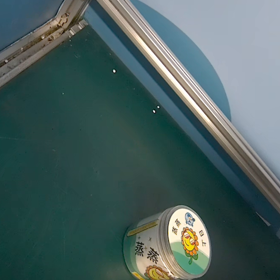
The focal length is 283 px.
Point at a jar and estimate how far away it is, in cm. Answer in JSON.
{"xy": [169, 245], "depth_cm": 32.7}
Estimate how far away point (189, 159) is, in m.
0.561
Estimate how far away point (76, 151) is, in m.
0.405
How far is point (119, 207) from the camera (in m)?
0.413
